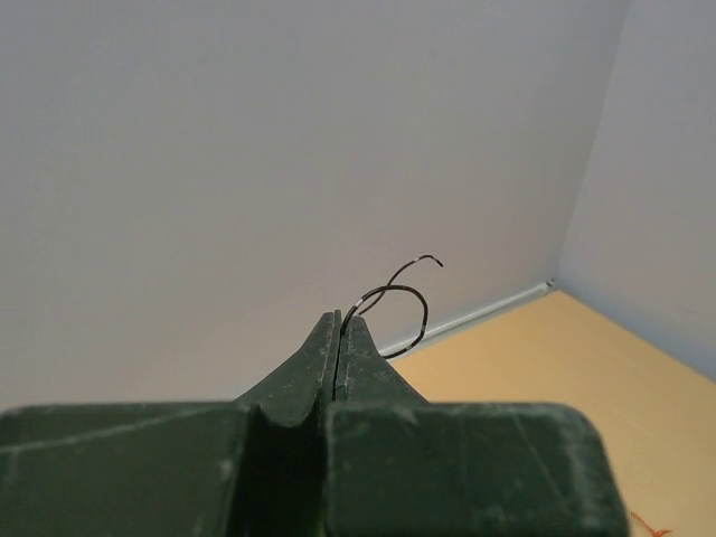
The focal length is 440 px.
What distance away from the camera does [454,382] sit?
0.73m

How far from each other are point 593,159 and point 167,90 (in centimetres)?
75.1

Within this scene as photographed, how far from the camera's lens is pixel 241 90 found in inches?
18.61

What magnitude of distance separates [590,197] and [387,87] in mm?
522

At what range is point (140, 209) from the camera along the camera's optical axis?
1.576 ft

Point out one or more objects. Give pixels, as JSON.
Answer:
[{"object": "black wire", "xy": [387, 288]}]

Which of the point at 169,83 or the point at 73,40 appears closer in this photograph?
the point at 73,40

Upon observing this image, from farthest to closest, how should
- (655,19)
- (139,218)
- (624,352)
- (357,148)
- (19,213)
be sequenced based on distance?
(624,352) > (655,19) > (357,148) > (139,218) > (19,213)

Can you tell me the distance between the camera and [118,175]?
452 millimetres

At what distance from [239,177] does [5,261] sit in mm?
253

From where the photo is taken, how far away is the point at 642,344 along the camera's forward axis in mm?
806

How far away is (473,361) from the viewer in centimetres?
77.3

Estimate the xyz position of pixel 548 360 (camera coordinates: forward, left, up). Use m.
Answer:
(0.773, -0.333, -0.153)

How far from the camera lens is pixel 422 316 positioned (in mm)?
820

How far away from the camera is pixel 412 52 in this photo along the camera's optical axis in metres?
0.55

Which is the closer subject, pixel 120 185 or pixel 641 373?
pixel 120 185

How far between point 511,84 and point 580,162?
27.0 cm

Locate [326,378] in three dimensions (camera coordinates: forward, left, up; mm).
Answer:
(90, 7, -21)
